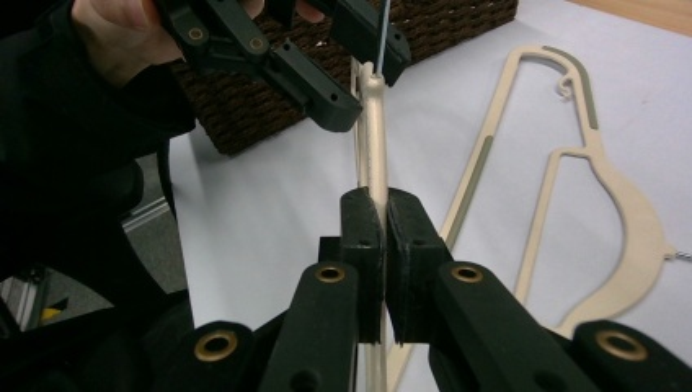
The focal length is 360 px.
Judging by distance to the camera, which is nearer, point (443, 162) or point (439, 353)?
point (439, 353)

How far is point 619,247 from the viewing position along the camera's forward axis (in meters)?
0.222

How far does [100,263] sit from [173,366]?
49.2 cm

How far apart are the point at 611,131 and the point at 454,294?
11.64 inches

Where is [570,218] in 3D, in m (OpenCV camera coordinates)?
(0.155, 0.016, 0.242)

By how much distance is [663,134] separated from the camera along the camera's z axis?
0.872 ft

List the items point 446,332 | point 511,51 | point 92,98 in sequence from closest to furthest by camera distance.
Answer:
point 446,332, point 92,98, point 511,51

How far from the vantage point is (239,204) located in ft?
1.085

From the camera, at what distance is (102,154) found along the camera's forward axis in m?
0.263

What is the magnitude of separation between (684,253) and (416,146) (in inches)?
7.65

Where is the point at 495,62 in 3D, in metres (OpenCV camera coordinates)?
(0.159, -0.140, 0.373)

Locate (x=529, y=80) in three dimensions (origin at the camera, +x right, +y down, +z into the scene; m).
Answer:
(0.178, -0.111, 0.341)

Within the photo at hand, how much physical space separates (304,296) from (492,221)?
0.223 meters

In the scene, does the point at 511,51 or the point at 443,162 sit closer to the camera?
the point at 443,162

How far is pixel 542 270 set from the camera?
0.225 meters

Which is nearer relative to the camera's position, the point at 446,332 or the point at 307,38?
the point at 446,332

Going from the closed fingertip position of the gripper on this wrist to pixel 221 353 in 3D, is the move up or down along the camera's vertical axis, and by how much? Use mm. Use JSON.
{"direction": "down", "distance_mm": 18}

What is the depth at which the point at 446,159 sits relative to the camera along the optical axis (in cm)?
30.5

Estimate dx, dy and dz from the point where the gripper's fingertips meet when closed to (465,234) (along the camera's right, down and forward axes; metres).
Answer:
(0.078, 0.021, 0.142)

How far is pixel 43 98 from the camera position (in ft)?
0.716

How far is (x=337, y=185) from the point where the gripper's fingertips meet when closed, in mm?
206

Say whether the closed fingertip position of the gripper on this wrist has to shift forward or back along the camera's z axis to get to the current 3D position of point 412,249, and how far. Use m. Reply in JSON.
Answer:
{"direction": "back", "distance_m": 0.036}

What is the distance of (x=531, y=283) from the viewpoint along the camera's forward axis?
0.726 feet

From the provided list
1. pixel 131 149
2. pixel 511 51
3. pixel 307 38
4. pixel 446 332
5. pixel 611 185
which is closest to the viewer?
pixel 446 332

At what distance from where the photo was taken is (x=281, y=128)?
38.0 cm

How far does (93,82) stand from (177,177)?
0.179 meters

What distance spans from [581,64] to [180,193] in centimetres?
41.6
